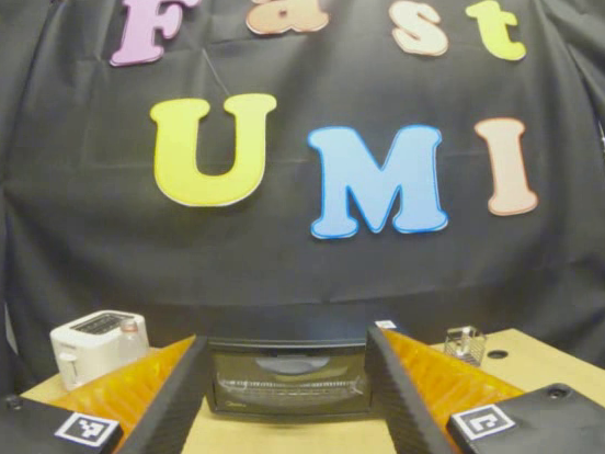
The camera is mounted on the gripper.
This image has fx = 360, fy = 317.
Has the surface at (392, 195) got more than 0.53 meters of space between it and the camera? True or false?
true

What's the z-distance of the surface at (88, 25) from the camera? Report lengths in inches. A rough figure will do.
The surface at (88, 25) sits about 35 inches away.

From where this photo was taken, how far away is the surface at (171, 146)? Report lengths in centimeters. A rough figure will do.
I'd estimate 88 centimeters.

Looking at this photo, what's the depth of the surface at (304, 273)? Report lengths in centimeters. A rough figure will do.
It's about 91 centimeters away.

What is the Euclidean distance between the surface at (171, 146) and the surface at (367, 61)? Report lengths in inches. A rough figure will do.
Around 25 inches, point to point.

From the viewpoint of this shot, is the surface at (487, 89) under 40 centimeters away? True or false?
false

